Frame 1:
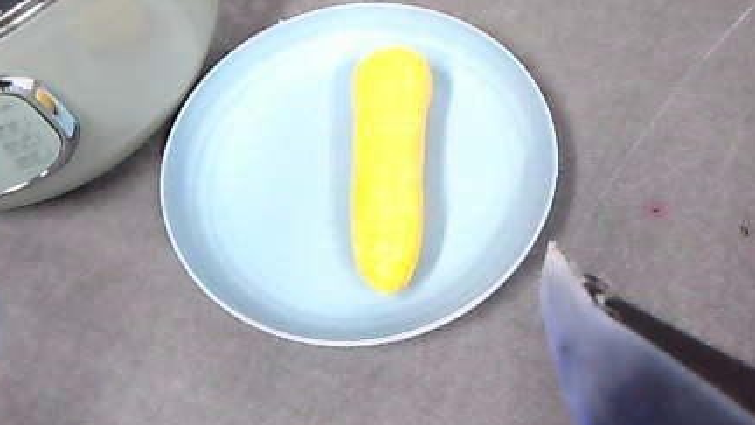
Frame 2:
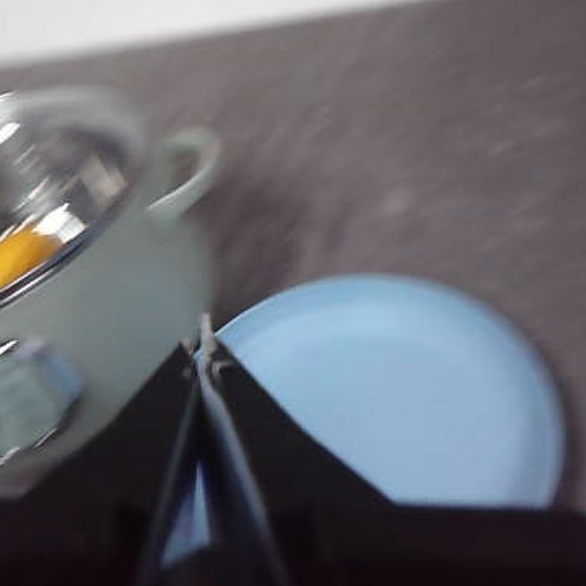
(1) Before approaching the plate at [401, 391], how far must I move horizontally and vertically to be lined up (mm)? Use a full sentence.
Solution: To face the plate at [401, 391] head-on, the hand should translate 108 mm to the right and 157 mm down.
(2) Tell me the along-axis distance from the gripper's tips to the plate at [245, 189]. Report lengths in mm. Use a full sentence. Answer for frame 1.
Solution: The approach-axis offset between the TCP and the plate at [245, 189] is 268 mm.
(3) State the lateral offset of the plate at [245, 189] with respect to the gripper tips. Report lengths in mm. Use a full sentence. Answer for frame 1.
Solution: The left/right gap between the gripper fingers and the plate at [245, 189] measures 16 mm to the left.
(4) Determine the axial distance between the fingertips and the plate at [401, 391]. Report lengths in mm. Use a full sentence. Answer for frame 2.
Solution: The plate at [401, 391] lies ahead of the gripper tips, along the gripper axis, by 218 mm.
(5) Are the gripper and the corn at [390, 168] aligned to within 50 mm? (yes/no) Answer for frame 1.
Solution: no
